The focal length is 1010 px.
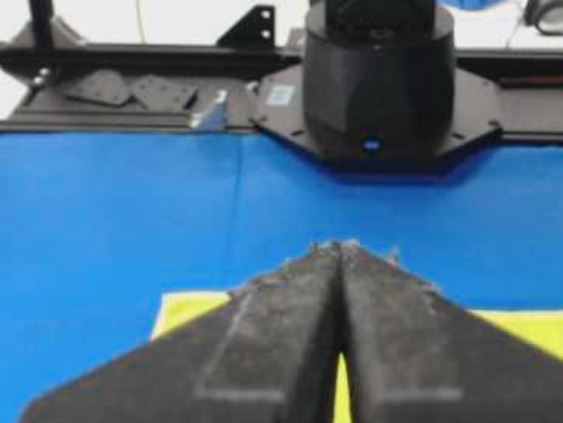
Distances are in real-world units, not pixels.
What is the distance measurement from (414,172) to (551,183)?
0.323 feet

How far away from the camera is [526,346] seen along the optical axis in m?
0.104

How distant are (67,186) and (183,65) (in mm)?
221

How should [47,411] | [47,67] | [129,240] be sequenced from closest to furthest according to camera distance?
[47,411]
[129,240]
[47,67]

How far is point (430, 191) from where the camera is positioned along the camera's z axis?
70.9cm

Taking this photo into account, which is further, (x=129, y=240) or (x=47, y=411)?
(x=129, y=240)

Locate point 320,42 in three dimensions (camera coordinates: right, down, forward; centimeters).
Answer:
(2.7, -11.9, 71.2)

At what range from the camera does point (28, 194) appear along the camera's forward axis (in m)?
0.731

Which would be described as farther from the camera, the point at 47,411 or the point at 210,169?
the point at 210,169

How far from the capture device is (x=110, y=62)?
3.034ft

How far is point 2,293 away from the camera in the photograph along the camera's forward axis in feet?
2.062

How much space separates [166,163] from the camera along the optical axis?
765 mm

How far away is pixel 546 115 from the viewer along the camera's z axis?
807 millimetres

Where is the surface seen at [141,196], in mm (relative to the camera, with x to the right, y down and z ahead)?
(-99, -11, 724)

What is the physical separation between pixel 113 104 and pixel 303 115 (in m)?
0.179

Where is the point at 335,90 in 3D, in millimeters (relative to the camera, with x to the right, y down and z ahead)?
(39, -87, 726)

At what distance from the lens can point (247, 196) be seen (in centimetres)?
71.1

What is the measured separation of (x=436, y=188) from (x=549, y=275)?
0.408 ft

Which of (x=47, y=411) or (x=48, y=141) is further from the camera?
(x=48, y=141)

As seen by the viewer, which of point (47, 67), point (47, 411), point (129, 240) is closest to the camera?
point (47, 411)

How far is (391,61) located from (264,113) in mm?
127

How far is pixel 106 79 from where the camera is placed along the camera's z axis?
90.2 centimetres

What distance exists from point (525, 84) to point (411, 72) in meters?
0.194
